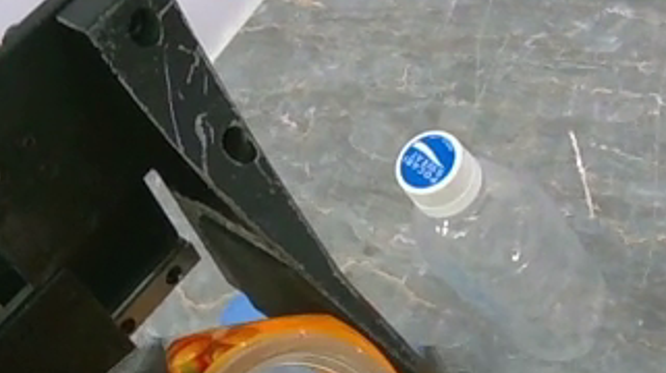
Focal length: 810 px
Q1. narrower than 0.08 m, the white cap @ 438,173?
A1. yes

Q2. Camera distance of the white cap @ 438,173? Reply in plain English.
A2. 0.325 m from the camera.

